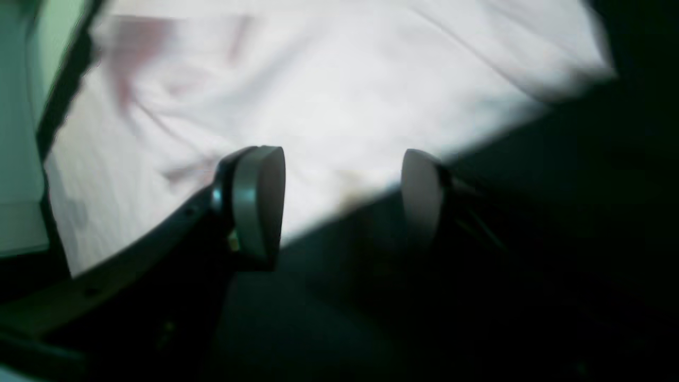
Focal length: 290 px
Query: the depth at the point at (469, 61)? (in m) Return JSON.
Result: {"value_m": 0.156}
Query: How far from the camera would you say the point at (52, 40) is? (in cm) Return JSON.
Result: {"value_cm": 49.4}
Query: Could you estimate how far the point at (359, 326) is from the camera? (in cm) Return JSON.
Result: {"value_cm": 20.1}
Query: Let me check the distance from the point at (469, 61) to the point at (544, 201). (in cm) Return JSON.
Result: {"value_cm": 8.2}
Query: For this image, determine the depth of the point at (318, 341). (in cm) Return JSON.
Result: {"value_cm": 22.2}
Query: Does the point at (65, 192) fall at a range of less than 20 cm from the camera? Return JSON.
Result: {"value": false}
